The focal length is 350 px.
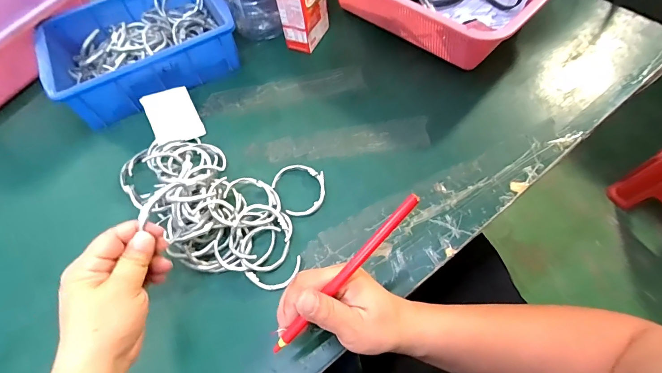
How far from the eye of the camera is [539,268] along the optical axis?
3.427 ft

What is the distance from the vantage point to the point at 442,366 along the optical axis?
313 mm

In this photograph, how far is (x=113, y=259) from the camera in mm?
283

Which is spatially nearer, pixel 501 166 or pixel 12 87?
pixel 501 166

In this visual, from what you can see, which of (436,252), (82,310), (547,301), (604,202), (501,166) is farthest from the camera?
(604,202)

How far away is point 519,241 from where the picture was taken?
1.075 metres

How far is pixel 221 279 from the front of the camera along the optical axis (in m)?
0.367

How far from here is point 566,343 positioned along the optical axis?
291 millimetres

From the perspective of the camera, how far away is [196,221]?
36.9 cm

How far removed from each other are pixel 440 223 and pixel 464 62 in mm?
229

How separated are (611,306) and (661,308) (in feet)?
0.464

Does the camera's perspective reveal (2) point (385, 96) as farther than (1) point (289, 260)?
Yes

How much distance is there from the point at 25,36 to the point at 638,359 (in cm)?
76.7

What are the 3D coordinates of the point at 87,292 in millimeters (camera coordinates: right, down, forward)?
(-177, 77, 256)

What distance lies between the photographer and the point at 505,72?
46.6cm

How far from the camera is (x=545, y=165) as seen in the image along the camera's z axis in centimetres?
39.6

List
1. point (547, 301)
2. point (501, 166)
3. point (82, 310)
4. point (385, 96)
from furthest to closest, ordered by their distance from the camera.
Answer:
point (547, 301) → point (385, 96) → point (501, 166) → point (82, 310)

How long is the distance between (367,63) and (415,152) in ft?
0.542

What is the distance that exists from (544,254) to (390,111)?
2.877 ft

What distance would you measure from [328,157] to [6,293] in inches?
16.00

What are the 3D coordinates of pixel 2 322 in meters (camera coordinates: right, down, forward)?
(-0.363, 0.150, 0.388)

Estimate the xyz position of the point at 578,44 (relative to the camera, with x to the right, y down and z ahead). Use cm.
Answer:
(33.7, -19.4, 48.0)

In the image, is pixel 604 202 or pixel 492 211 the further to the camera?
pixel 604 202
